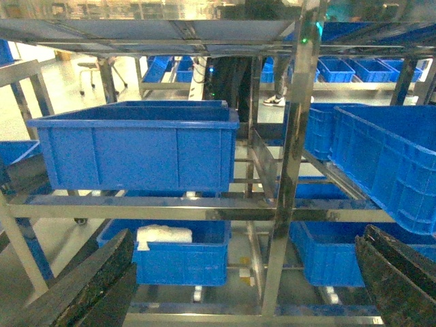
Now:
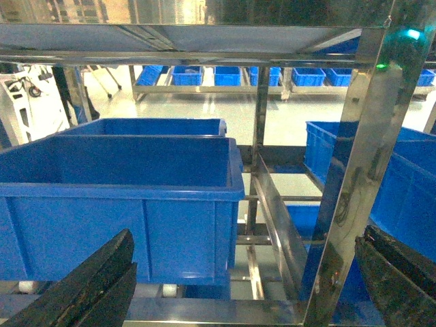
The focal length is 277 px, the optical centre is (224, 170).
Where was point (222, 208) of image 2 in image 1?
[225, 134]
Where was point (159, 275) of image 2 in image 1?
[184, 183]
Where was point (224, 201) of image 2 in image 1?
[227, 129]
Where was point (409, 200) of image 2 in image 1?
[352, 140]
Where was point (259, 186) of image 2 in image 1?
[254, 153]
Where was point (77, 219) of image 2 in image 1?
[133, 143]
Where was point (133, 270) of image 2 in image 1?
on the gripper
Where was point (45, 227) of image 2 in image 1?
[112, 149]
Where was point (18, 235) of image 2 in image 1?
[94, 154]
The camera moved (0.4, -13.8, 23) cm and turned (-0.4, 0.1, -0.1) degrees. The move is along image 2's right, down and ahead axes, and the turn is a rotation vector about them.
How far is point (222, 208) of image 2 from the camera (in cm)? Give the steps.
Same point in image 1: (225, 134)
Lens distortion: small
With the camera's turn undone = (225, 134) rotated by (0.4, -0.1, 0.1) degrees = (225, 132)
Shift in y = 132 - 208 = -76 px
Pixels from centre = 132 - 170 = -38 px
Depth = (focal length * move down - pixels from centre * move ahead) / shift = (277 * (-13.8) - (-38) * 23) / (-76) = (-3822.6 - (-874)) / (-76) = -2948.6 / (-76) = 38.8 cm
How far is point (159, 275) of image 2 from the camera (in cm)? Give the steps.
Same point in image 1: (184, 183)
Lens distortion: small
With the camera's turn undone = (184, 183) rotated by (0.4, -0.1, 0.1) degrees = (183, 181)
Shift in y = 181 - 275 = -94 px
Pixels from centre = 181 - 170 = 11 px
Depth = (focal length * move down - pixels from centre * move ahead) / shift = (277 * (-13.8) - 11 * 23) / (-94) = (-3822.6 - 253) / (-94) = -4075.6 / (-94) = 43.4 cm
